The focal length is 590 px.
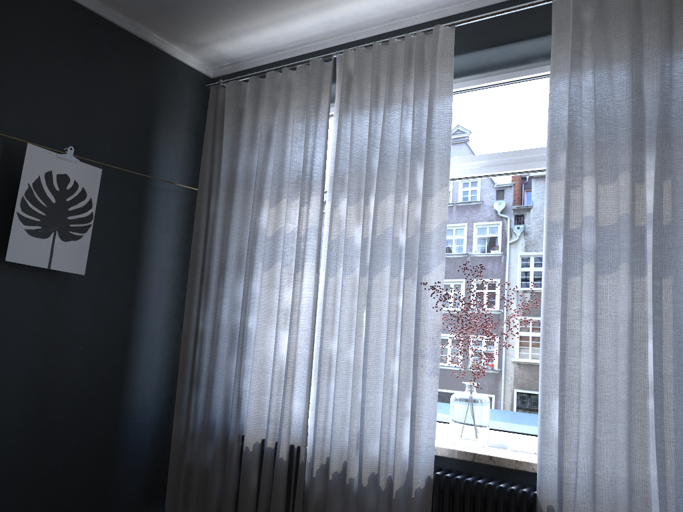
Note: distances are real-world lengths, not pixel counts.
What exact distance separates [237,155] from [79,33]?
3.39 feet

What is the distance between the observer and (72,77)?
3101 millimetres

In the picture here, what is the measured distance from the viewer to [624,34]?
7.71ft

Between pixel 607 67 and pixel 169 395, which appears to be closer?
pixel 607 67

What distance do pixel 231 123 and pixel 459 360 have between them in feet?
6.19

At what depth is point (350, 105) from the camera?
3.04 metres

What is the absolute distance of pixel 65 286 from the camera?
3.05m

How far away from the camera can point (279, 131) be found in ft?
10.7

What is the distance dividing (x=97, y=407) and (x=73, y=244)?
2.95ft

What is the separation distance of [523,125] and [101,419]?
2.70m

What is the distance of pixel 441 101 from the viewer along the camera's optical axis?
2745mm

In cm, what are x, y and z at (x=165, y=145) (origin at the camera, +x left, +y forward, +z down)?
(107, 361, -73)

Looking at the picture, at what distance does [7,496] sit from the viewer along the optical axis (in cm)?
279

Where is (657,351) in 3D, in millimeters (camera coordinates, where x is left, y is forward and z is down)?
(-1109, 2072, 300)

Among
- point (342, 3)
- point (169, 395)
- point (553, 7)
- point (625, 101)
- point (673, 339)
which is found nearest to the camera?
point (673, 339)

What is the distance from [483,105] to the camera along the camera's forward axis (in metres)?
3.06

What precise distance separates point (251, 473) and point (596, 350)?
1.80m

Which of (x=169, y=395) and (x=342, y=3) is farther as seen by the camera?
(x=169, y=395)

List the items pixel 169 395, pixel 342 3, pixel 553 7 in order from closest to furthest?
pixel 553 7 → pixel 342 3 → pixel 169 395

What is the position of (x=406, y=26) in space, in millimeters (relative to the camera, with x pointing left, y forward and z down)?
(-344, 3129, -1266)

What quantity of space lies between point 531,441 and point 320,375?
3.30ft

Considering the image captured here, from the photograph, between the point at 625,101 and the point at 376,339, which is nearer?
the point at 625,101

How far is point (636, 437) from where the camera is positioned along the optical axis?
2068mm
